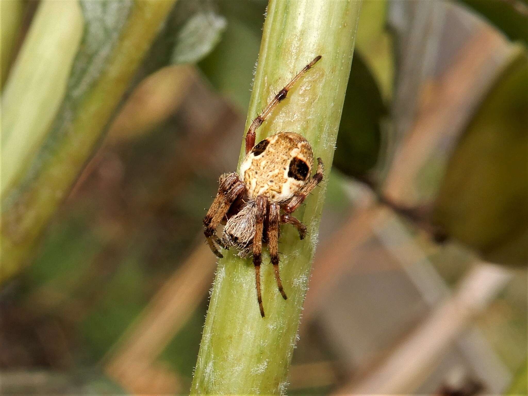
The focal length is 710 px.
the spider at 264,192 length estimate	2 cm.
